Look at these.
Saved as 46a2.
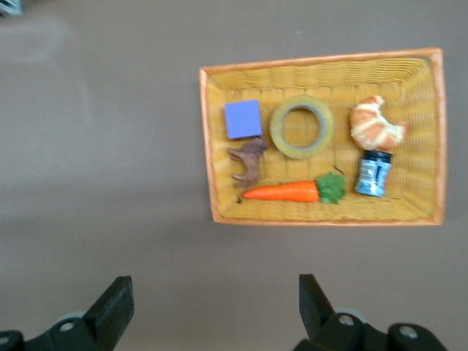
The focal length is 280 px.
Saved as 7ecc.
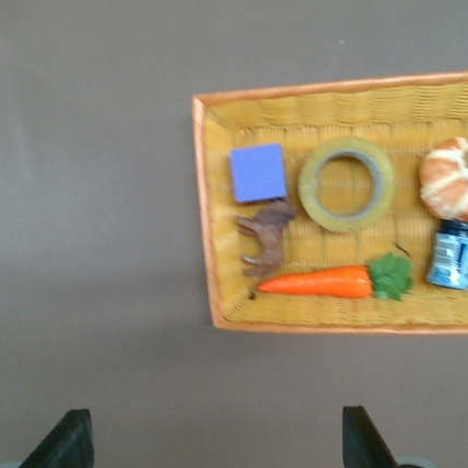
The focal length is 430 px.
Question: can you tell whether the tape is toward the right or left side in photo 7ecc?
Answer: right

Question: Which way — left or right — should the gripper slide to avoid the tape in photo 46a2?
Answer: left

